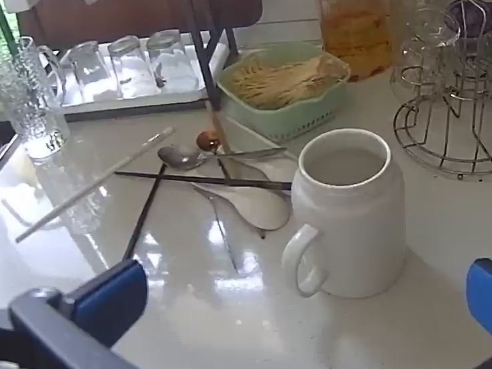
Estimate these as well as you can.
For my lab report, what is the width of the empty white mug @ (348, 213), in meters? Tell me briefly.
The true width of the empty white mug @ (348, 213) is 0.089 m.
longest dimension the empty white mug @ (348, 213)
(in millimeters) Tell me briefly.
The physical length of the empty white mug @ (348, 213) comes to roughly 145 mm.
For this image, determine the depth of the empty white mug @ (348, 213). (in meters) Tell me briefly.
The camera is separated from the empty white mug @ (348, 213) by 0.357 m.
